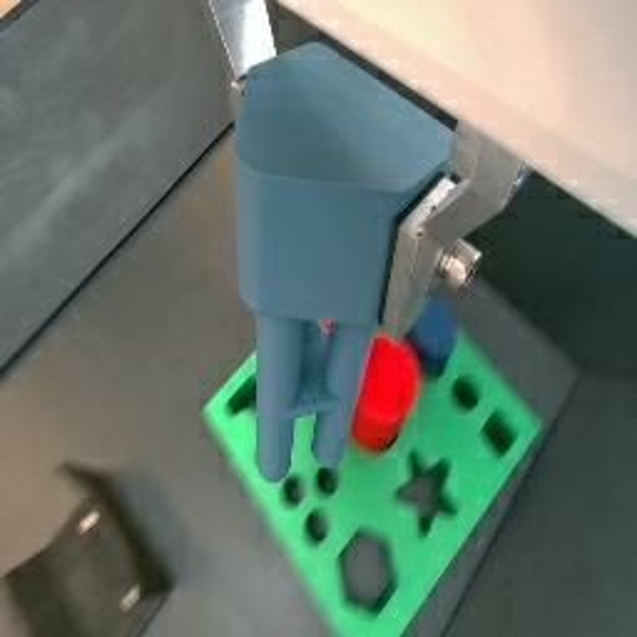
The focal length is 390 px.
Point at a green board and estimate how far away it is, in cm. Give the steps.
Pixel: (469, 429)
Endpoints: (272, 527), (506, 384)
Size in pixels = √((506 − 272)² + (527 − 384)²) = 274 px
True size ≈ 24.3 cm
Depth = focal length × true size / size in pixels = 390 × 24.3 / 274 = 34.6 cm
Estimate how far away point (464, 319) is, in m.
0.448
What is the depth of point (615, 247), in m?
0.325
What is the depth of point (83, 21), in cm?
45.5
